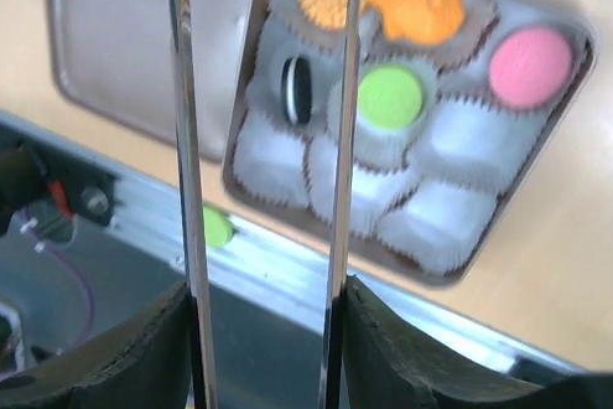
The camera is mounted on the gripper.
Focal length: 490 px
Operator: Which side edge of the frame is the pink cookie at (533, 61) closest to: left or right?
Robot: right
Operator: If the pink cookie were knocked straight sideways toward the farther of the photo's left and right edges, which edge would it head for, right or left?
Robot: left
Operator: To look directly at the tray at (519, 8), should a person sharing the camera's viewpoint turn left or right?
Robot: right
